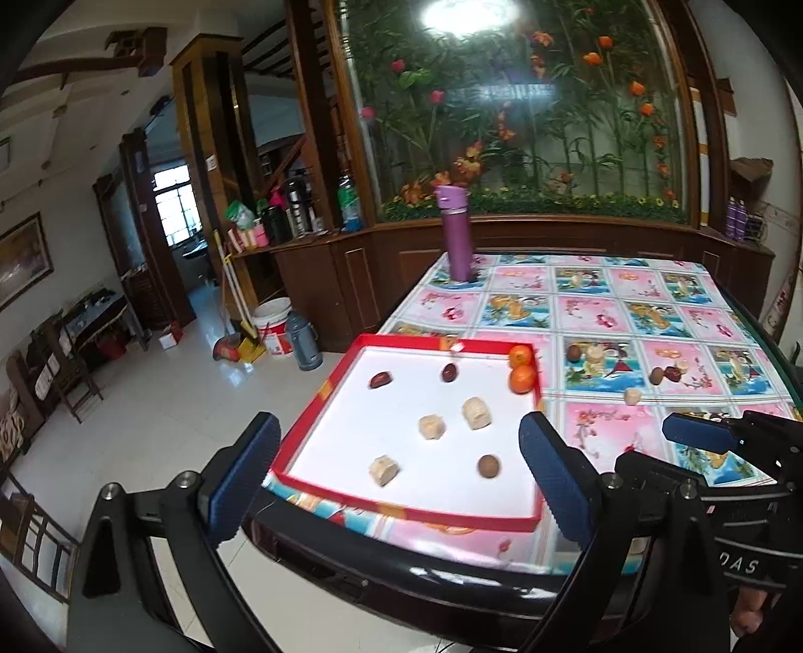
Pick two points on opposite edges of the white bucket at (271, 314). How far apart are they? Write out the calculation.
True size ~ 38.2 cm
Opposite edges: (271, 299), (273, 356)
Size in pixels = sqrt((273 - 271)**2 + (356 - 299)**2) = 57 px
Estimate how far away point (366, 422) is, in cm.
34.8
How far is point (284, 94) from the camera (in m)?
3.234
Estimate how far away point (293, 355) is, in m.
1.962
